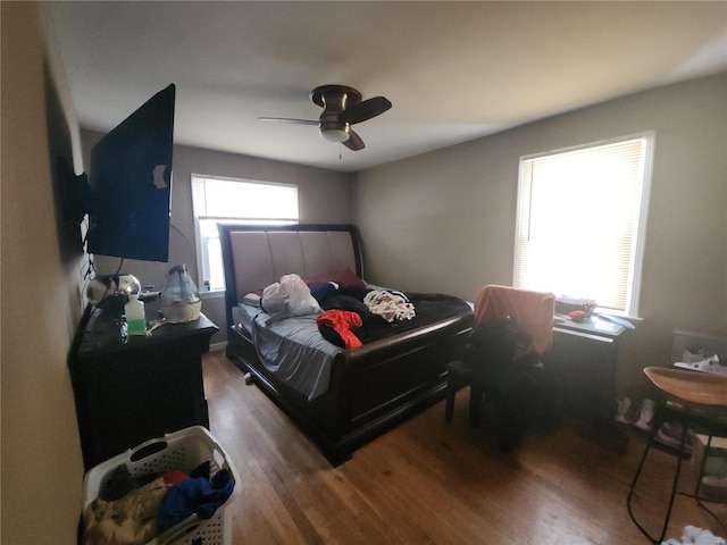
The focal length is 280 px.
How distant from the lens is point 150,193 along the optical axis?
1182 mm

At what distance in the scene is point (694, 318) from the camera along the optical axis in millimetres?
1972

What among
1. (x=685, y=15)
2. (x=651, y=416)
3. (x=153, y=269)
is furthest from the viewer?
(x=153, y=269)

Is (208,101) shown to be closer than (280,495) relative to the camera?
No

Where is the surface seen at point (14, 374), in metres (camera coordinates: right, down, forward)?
(-0.69, 0.20, 0.56)

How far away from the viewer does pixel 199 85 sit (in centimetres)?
192

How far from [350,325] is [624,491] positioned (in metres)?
1.84

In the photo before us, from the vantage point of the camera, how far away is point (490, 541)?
4.40ft

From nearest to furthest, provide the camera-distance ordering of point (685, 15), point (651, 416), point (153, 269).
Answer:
point (685, 15) → point (651, 416) → point (153, 269)

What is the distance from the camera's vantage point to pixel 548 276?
2.69m

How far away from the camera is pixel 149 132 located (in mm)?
1124

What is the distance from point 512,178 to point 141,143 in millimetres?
2946

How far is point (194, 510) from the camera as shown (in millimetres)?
1009

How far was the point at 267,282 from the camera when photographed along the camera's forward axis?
3473mm

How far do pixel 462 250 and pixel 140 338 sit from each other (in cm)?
301

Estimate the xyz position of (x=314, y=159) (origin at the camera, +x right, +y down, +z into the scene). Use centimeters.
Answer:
(-66, -151, 381)

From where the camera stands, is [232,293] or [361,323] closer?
[361,323]

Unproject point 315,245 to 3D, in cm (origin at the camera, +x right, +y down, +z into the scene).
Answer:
(-68, -38, 400)

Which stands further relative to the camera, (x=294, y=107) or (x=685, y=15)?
(x=294, y=107)

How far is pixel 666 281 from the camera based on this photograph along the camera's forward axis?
6.80 ft

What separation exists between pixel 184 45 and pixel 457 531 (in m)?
2.84

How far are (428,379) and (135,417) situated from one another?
1.95 metres

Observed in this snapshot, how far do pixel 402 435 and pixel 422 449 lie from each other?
0.58 ft
